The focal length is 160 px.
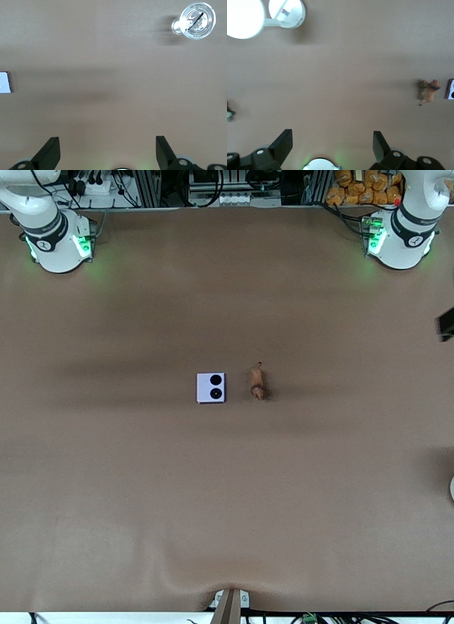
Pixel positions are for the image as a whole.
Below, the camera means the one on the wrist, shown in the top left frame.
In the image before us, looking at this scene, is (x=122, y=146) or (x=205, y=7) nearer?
(x=205, y=7)

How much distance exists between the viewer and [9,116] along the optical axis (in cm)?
69.3

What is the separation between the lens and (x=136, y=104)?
2.109 feet

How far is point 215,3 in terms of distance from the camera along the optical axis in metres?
0.53

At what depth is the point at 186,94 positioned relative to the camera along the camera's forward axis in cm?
62.0

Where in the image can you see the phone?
(0, 82)

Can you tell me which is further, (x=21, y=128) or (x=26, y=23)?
(x=21, y=128)

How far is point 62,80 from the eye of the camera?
63.8 centimetres

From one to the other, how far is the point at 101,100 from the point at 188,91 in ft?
1.10

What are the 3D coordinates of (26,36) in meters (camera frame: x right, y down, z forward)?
(-0.324, -0.179, 0.605)

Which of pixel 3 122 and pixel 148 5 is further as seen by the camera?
pixel 3 122

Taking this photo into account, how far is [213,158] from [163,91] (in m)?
0.37

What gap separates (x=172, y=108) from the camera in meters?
0.64

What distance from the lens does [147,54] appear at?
0.59 m

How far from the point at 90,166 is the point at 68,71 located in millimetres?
426

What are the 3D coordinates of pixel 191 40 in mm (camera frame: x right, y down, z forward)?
(279, -158, 570)

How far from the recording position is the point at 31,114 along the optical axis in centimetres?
68.4

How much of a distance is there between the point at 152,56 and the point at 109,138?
1.240 feet
